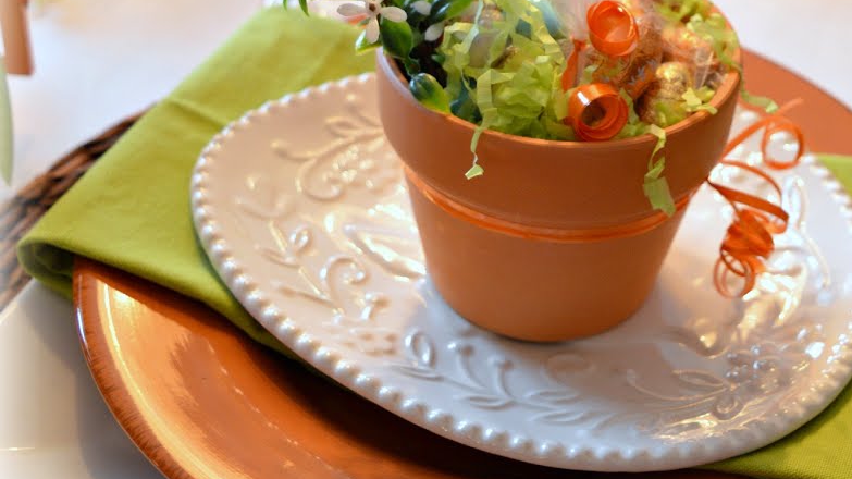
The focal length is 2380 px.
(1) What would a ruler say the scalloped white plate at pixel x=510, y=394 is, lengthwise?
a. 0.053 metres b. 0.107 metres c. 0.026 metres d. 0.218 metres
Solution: d.
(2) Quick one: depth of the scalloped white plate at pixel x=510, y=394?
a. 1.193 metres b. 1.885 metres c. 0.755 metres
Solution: c.
